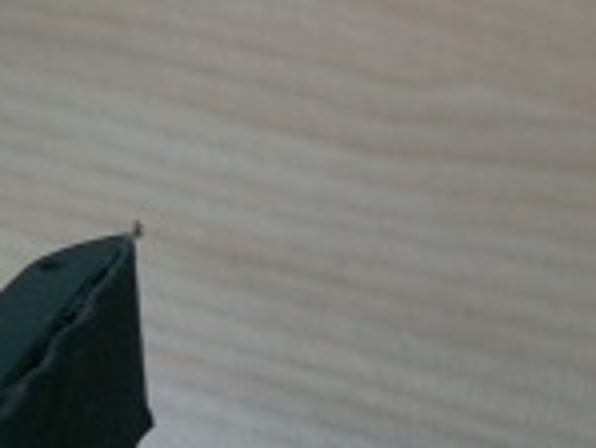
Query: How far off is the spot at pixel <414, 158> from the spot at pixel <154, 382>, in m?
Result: About 0.063 m
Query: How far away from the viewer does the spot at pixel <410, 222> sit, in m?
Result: About 0.155 m
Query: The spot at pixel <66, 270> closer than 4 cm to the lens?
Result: No
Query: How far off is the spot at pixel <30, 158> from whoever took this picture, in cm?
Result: About 17.0 cm
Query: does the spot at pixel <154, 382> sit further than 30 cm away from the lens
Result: No
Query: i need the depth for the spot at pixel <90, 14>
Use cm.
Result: About 19.2 cm
